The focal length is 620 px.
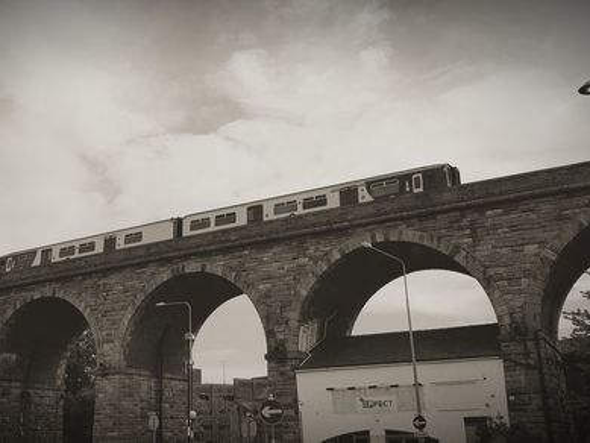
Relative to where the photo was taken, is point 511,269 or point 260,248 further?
point 260,248

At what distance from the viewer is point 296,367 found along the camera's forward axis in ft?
80.9

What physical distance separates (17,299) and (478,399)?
23516mm

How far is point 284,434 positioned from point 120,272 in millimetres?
11282

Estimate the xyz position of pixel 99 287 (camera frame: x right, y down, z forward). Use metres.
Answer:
(-9.62, 3.25, 29.72)

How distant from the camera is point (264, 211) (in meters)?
29.8

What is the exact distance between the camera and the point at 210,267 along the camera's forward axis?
27309 millimetres

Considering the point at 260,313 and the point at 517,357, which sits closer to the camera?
the point at 517,357

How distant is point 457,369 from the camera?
22549 millimetres

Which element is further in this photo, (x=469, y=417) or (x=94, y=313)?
(x=94, y=313)

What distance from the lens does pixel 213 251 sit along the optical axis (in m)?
27.3

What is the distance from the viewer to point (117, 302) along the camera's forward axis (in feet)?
95.1

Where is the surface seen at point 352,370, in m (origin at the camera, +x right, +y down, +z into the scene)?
(2.20, 5.77, 24.22)

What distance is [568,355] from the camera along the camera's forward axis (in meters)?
27.8

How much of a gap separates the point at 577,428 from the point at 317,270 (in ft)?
38.4

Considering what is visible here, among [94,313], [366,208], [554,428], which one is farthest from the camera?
[94,313]

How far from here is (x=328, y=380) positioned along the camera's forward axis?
2416 cm

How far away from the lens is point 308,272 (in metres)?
25.2

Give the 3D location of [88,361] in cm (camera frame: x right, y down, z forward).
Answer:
(-1778, 1213, 5205)

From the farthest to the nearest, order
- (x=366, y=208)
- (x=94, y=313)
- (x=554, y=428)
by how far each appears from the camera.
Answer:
(x=94, y=313) > (x=366, y=208) > (x=554, y=428)

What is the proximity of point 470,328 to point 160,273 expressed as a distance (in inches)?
538

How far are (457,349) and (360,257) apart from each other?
16.8ft

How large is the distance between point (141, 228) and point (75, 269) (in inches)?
176
